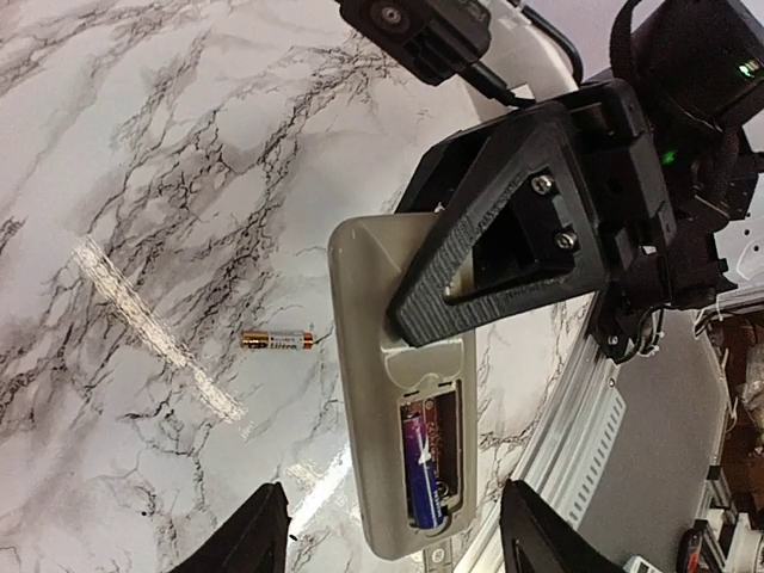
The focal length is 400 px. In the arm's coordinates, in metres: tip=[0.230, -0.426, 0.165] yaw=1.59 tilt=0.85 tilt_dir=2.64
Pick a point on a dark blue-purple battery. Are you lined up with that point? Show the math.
Dark blue-purple battery: at (420, 466)
Spot straight below the gripper: (270, 451)
Offset right in the picture ≈ 0.024 m
Offset up in the picture ≈ 0.006 m (measured parallel to the ground, though from here the point appears below the landing spot)
Picture right, in the arm's axes = (cos(yaw), sin(yaw)) = (cos(1.59), sin(1.59)) = (-0.019, 1.000)
Picture up, in the arm's axes = (-sin(yaw), cos(yaw)) = (-1.000, -0.019)
Move = offset right × picture right + offset up × picture up = 0.024 × (-0.019, 1.000) + 0.006 × (-1.000, -0.019) = (-0.006, 0.024) m
Target = tip + move = (0.230, -0.426) + (-0.006, 0.024) = (0.224, -0.402) m
Length of the move = √((-0.006)² + 0.024²) = 0.025 m
Lined up (within 0.02 m)? 0.025 ≥ 0.02, so no
